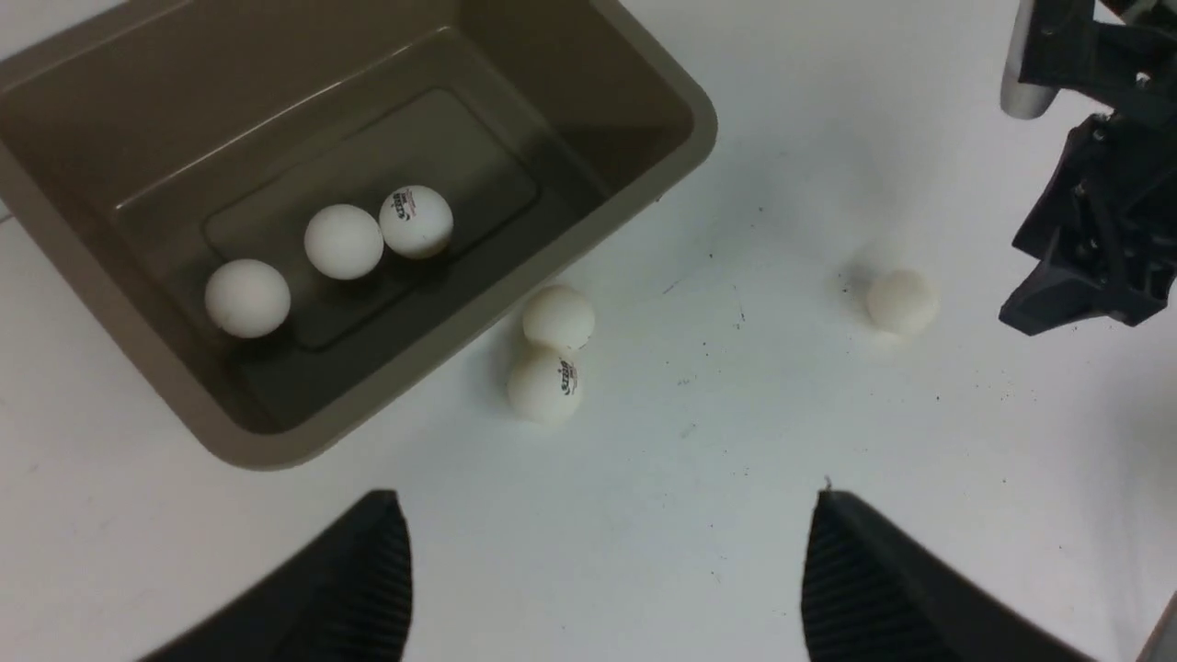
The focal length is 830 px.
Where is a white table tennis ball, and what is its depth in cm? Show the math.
Location: (246, 292)
Edge pixels: (247, 259), (247, 337)
Apparent span = 337 - 259 = 78 px
Real span: about 3.9 cm
Depth = focal length * real span / apparent span = 830 * 3.9 / 78 = 41.5 cm
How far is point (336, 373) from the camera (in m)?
0.445
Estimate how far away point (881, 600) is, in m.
0.093
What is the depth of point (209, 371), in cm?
38.8
